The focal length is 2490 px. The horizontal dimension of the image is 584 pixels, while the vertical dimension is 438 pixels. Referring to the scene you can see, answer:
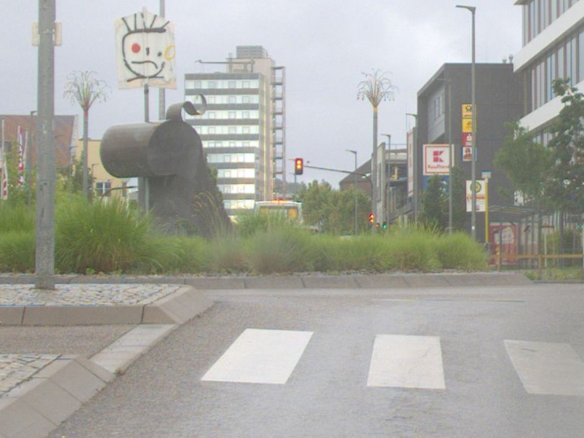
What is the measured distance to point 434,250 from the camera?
34.4 meters

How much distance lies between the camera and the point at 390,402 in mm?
14508

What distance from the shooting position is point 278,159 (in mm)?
9860

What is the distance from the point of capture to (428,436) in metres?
12.9

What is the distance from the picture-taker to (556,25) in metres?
52.4
